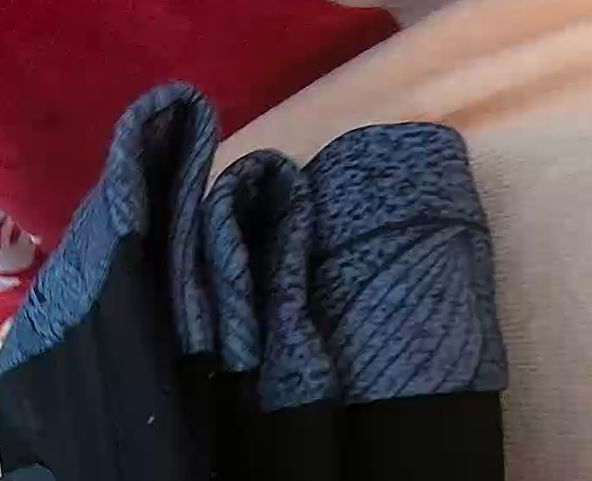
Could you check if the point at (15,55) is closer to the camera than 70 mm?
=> No.
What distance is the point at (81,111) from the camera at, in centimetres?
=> The camera is 15.6 cm from the point at (81,111).
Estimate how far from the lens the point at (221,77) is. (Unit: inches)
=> I'd estimate 5.8 in.
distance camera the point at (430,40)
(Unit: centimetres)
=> It's about 13.0 cm away.
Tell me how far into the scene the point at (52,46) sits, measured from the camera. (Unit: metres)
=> Approximately 0.126 m.
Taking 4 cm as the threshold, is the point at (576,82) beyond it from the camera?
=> Yes.
